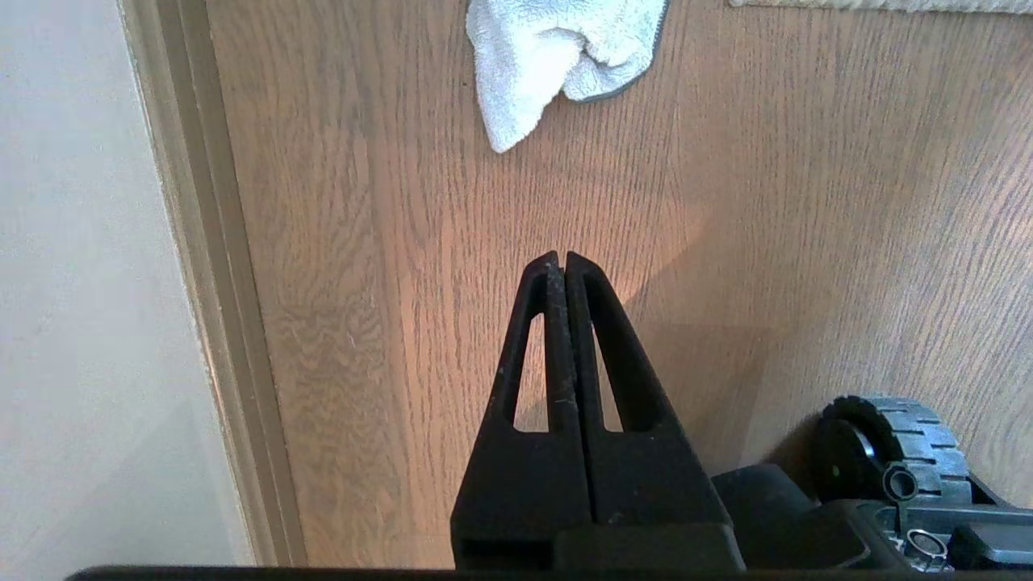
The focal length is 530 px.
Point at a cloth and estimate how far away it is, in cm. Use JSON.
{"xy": [561, 61], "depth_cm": 36.2}
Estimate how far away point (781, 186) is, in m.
0.452
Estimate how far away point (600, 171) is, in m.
0.450
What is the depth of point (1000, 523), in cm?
35.7
